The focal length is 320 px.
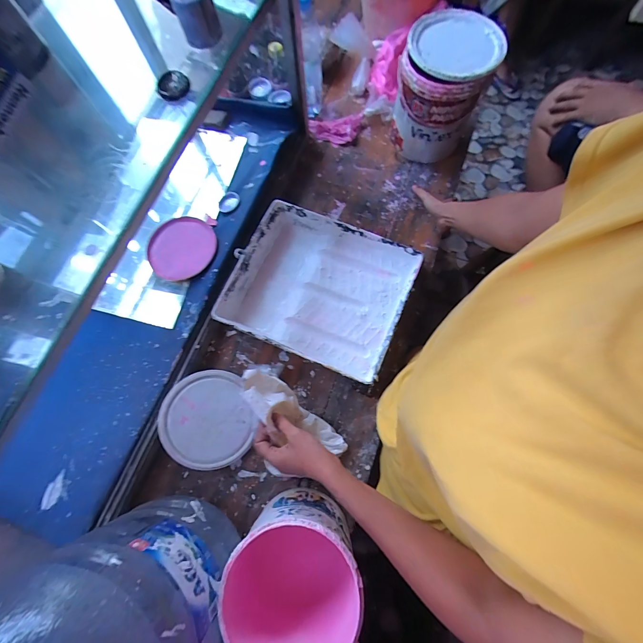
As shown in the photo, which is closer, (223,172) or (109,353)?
(109,353)

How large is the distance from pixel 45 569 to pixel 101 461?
32.3cm

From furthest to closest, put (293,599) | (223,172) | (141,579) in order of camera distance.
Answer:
(223,172)
(293,599)
(141,579)

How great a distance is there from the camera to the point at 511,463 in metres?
0.191

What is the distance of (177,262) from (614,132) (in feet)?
2.223

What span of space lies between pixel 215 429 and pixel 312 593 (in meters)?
0.318

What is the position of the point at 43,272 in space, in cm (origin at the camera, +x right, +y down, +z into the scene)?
(-88.1, -15.4, 99.9)

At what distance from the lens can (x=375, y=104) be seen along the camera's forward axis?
2.558ft

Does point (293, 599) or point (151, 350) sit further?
point (151, 350)

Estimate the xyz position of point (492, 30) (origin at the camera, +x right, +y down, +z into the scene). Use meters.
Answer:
(0.328, -0.559, 0.606)

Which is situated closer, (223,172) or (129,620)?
(129,620)

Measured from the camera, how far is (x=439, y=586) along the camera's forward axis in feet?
1.018

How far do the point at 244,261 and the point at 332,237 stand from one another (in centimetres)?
19.4

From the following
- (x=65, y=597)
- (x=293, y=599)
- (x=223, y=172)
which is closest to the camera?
(x=65, y=597)

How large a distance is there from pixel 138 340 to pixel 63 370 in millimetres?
149

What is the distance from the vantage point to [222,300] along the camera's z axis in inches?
25.08

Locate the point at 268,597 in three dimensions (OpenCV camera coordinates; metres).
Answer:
(-0.085, 0.443, 0.507)

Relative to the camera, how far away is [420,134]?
0.694 m

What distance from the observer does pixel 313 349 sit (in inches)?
24.78

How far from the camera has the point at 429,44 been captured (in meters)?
0.617

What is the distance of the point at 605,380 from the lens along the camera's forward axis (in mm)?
168

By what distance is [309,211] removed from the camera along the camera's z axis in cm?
67.3

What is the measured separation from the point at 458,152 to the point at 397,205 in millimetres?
205
